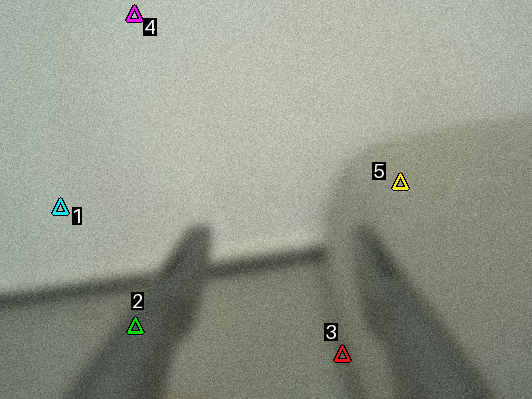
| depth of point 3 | 575 millimeters |
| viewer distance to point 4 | 552 millimeters |
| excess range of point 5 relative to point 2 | 317 millimeters |
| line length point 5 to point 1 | 644 millimeters |
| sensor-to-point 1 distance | 709 millimeters |
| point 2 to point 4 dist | 595 millimeters |
